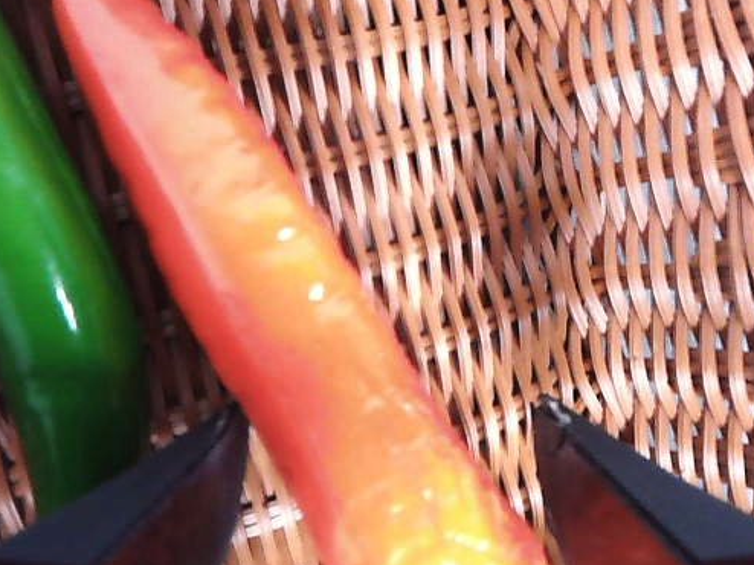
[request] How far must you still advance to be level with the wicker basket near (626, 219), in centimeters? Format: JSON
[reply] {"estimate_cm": 3.8}
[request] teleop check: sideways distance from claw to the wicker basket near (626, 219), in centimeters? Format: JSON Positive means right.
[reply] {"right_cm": 4.9}
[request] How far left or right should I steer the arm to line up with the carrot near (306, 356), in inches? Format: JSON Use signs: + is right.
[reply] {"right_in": -0.6}
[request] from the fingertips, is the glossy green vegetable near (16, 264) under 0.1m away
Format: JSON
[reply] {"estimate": true}
